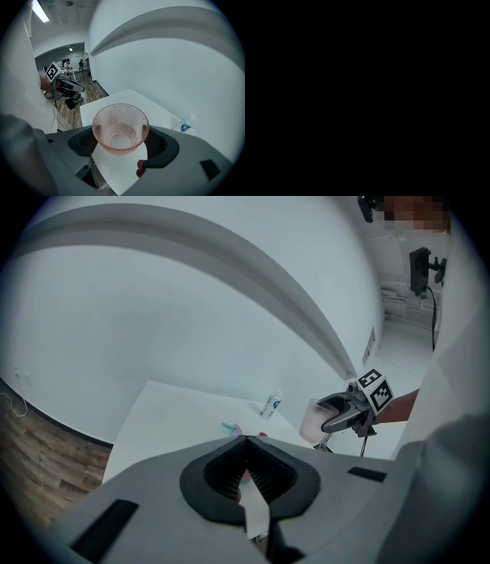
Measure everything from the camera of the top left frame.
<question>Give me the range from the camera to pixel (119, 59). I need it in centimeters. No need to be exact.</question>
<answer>81 cm</answer>
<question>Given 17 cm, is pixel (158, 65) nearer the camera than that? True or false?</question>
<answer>false</answer>
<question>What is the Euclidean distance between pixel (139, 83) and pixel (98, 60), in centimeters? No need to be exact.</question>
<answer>183 cm</answer>
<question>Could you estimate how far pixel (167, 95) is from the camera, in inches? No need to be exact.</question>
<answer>16 in</answer>
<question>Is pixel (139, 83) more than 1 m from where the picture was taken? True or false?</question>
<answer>false</answer>
